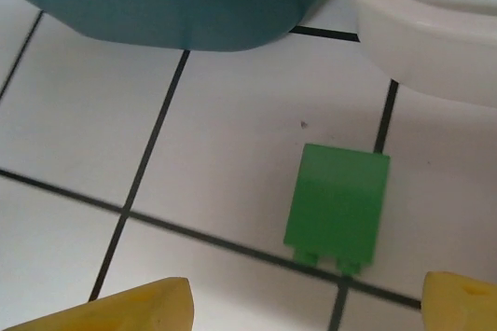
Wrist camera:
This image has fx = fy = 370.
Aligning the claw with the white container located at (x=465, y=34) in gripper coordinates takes 3.7 centimeters right and 6.0 centimeters up.
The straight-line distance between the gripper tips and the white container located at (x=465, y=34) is 7.4 centimeters.
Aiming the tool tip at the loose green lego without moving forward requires 1.2 centimeters right and 0.1 centimeters up.
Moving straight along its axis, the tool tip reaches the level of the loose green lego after 4.0 centimeters.
